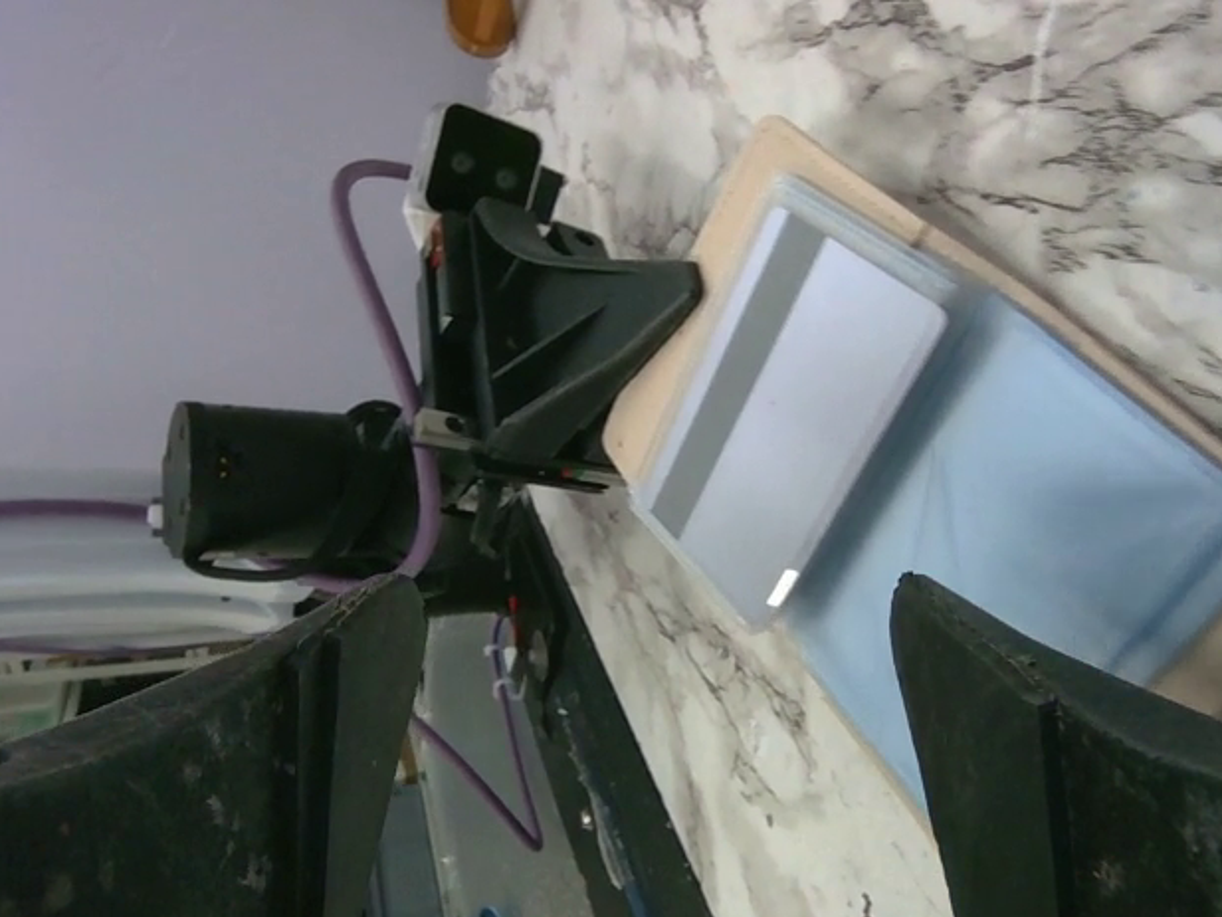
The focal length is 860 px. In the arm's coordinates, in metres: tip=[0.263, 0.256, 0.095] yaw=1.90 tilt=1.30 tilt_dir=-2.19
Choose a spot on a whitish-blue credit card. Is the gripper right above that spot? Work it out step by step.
Whitish-blue credit card: pixel (801, 407)
Where the gripper would land: (1014, 569)
Error right in the picture ≈ -0.025 m
Error up in the picture ≈ 0.036 m
Picture right, in the arm's axes = (cos(yaw), sin(yaw)) = (cos(1.90), sin(1.90)) = (-0.323, 0.946)
Picture up, in the arm's axes = (-sin(yaw), cos(yaw)) = (-0.946, -0.323)
Move = error right * picture right + error up * picture up = -0.025 * (-0.323, 0.946) + 0.036 * (-0.946, -0.323) = (-0.026, -0.035) m
Goal = tip + move = (0.263, 0.256) + (-0.026, -0.035) = (0.237, 0.221) m
Distance to move = sqrt((-0.026)^2 + (-0.035)^2) = 0.044 m
Lined up (within 0.02 m)? 0.044 >= 0.02, so no
